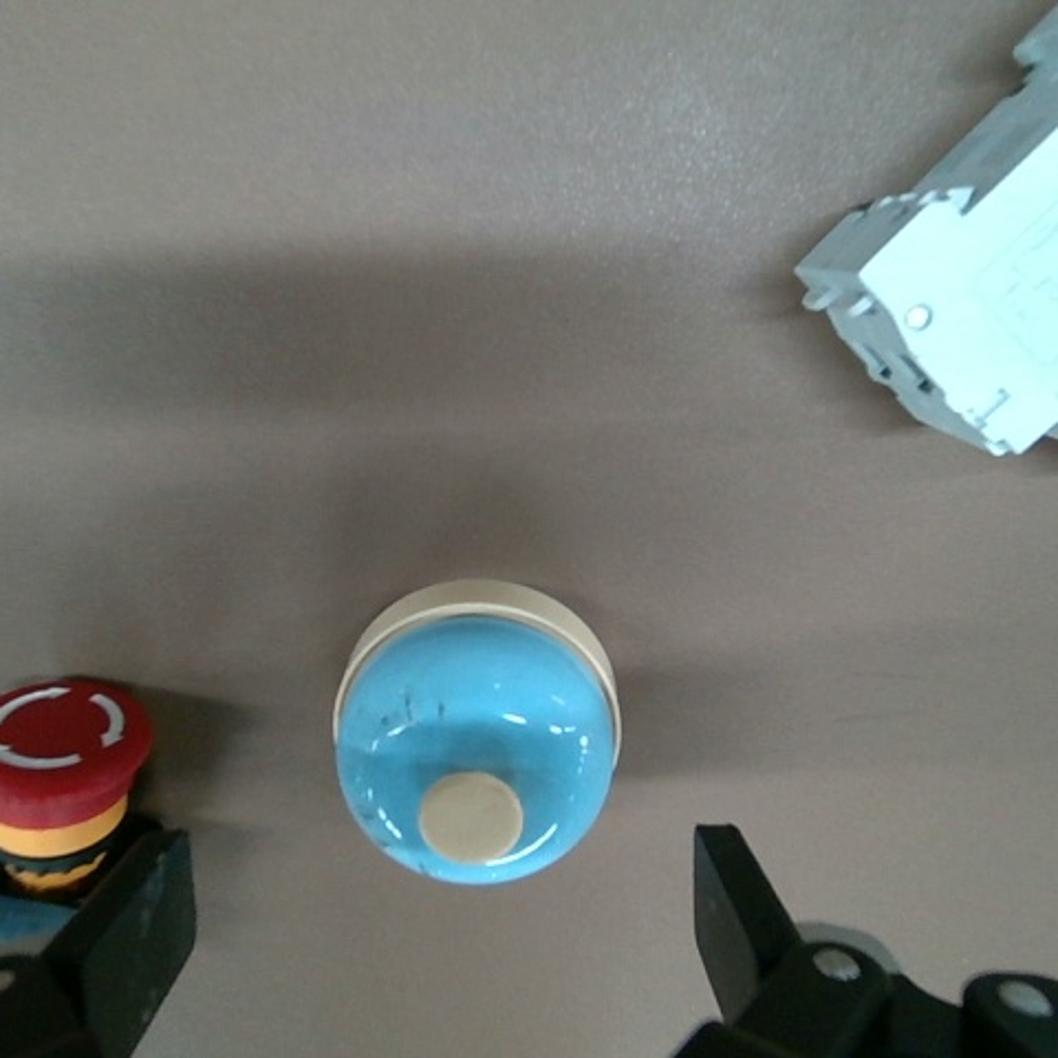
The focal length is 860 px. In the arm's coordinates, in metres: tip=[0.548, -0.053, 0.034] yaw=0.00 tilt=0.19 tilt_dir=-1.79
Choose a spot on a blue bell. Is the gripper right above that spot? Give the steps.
Blue bell: pixel (474, 732)
Where the gripper would land: (442, 842)
Offset right in the picture: about 0.006 m
Offset up in the picture: about 0.020 m
Picture right, in the arm's axes = (cos(yaw), sin(yaw)) = (cos(0.00), sin(0.00)) = (1.000, 0.000)
Picture up, in the arm's axes = (-sin(yaw), cos(yaw)) = (0.000, 1.000)
Move = offset right * picture right + offset up * picture up = 0.006 * (1.000, 0.000) + 0.020 * (0.000, 1.000) = (0.006, 0.020) m
New position = tip + move = (0.548, -0.053) + (0.006, 0.020) = (0.554, -0.033) m
Distance to move = sqrt(0.006^2 + 0.020^2) = 0.021 m
Lined up (within 0.02 m)? 0.021 >= 0.02, so no
